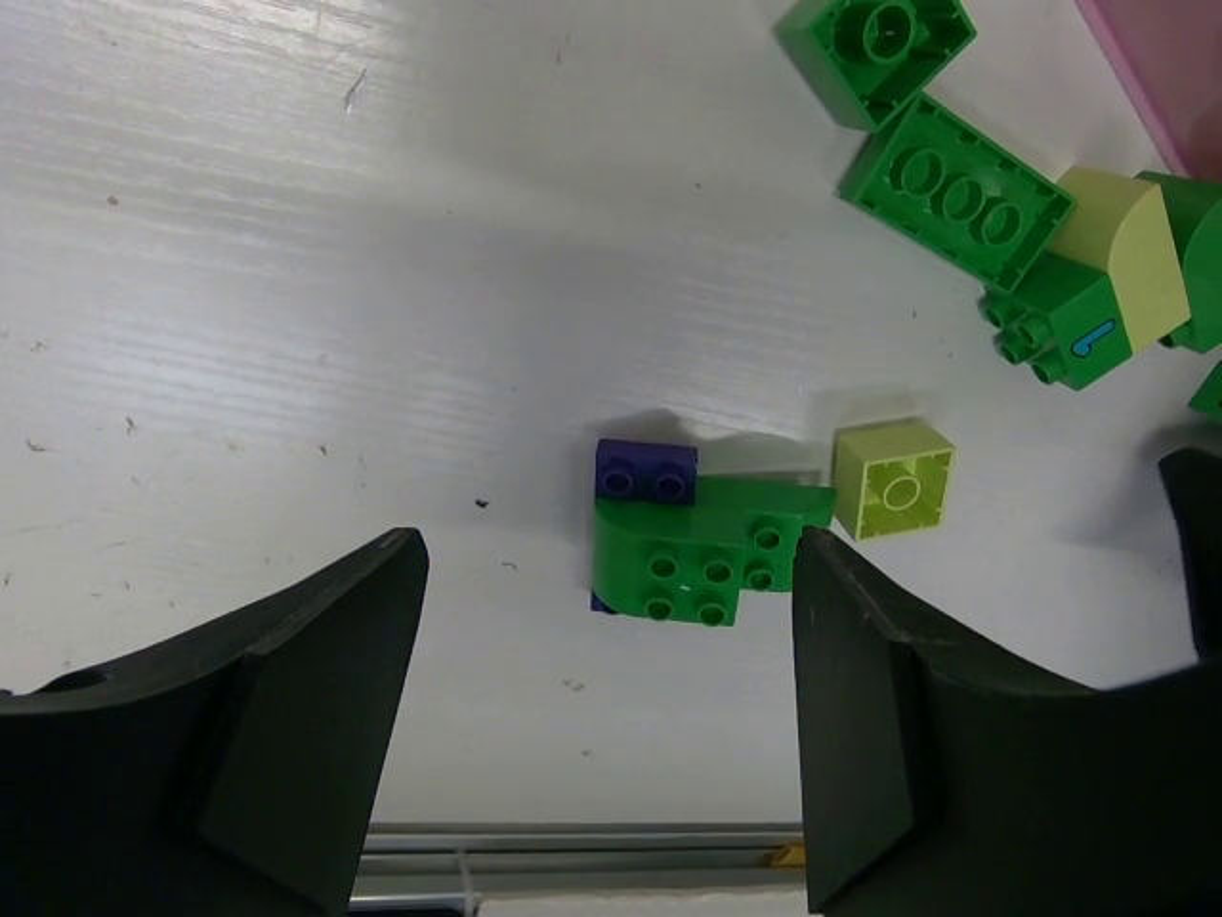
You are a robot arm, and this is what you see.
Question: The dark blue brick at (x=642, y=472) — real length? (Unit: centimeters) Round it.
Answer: 3 cm

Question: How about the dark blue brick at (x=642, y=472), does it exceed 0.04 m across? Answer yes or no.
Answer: No

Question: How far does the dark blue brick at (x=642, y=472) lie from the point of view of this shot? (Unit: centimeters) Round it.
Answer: 23 cm

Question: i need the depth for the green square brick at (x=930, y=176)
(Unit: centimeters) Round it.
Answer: 21 cm

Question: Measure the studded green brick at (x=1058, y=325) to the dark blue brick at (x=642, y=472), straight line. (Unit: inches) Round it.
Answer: 5 in

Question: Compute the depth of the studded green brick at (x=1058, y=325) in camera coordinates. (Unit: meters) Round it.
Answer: 0.21 m

